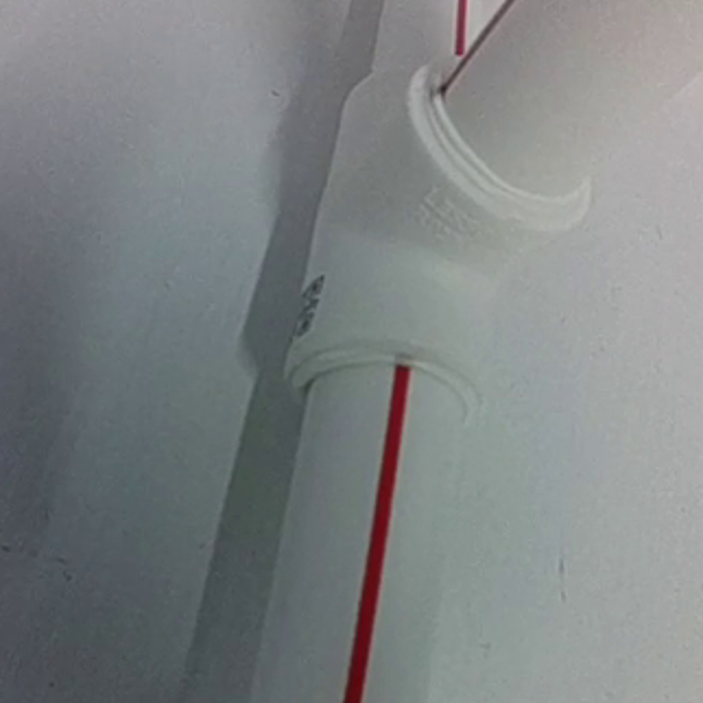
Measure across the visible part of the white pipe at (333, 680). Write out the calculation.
Physical size ≈ 2.2 cm
Edge pixels: (257, 667), (425, 697)
Size in the image = √((425 − 257)² + (697 − 667)²) = 171 px
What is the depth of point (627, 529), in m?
0.158
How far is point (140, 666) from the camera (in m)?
0.116
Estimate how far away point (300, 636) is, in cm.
9.3
